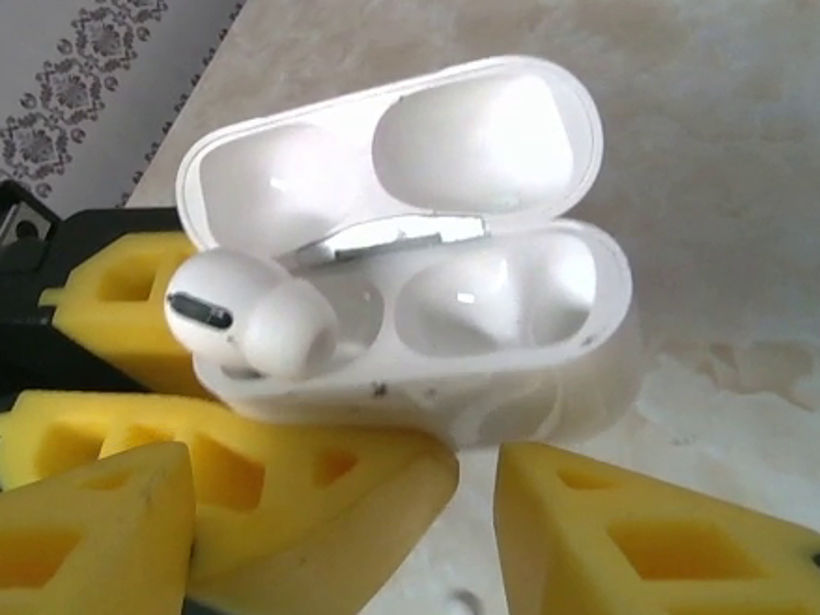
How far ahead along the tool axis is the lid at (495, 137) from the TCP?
19 mm along the approach axis.
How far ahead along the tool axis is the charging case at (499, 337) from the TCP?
7 mm along the approach axis.
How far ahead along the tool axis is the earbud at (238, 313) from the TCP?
8 mm along the approach axis.
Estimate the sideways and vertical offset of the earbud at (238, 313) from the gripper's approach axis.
You'd move 13 mm to the left and 20 mm up.
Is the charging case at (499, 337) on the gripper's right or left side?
It's right for the charging case at (499, 337).
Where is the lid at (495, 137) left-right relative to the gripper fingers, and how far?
My estimate is 19 mm to the right.
